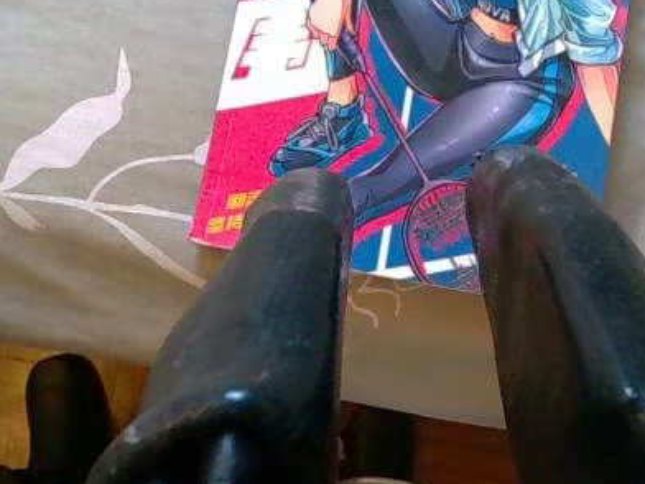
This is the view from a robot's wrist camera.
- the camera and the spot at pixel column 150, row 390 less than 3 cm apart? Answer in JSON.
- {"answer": false}
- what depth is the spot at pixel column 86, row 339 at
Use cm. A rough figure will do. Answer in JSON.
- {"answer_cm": 29}
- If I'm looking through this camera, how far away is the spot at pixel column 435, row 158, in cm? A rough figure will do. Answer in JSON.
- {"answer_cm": 23}
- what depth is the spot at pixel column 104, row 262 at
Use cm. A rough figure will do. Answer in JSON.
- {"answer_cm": 27}
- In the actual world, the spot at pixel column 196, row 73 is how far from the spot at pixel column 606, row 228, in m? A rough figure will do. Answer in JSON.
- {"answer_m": 0.22}
